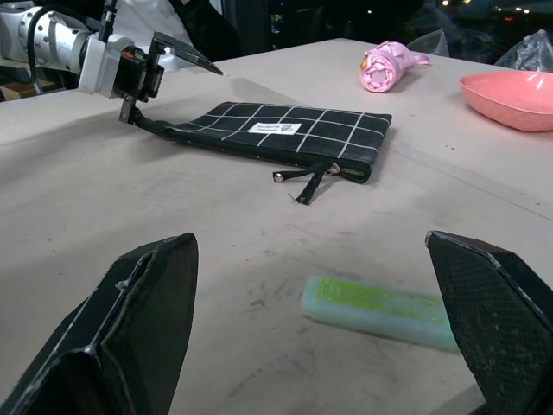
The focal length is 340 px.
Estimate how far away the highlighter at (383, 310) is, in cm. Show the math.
True span ≈ 2.6 cm
Endpoints: (378, 335), (389, 287)
Apparent span = √((389 - 378)² + (335 - 287)²) = 49 px
Depth = focal length · true span / apparent span = 340 · 2.6 / 49 = 18.0 cm
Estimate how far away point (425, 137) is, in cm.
35.9
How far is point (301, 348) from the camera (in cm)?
16.7
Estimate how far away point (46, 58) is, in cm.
33.5
